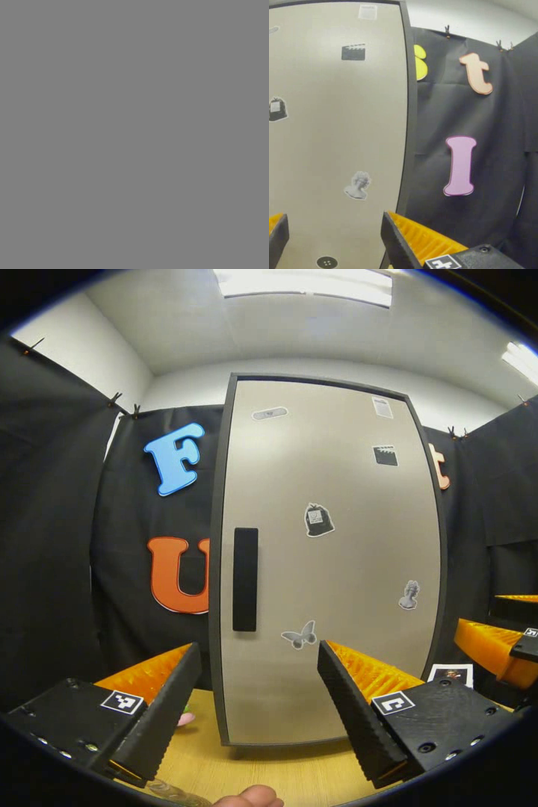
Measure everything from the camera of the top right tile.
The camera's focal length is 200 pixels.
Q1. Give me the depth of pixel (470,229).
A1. 77.5 cm

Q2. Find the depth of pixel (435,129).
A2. 83.2 cm

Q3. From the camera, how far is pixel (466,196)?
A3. 79.6 cm

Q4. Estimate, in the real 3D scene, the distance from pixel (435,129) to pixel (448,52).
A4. 49.6 cm

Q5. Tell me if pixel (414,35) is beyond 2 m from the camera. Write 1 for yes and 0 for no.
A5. 0

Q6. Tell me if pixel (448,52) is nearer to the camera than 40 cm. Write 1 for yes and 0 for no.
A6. 0

